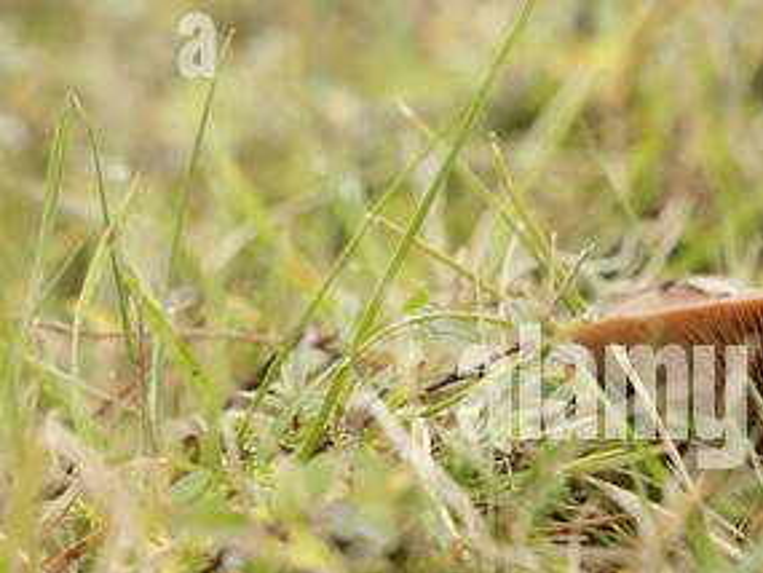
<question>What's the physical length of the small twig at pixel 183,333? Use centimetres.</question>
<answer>5.0 cm.</answer>
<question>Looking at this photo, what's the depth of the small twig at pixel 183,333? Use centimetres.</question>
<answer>40.0 cm.</answer>
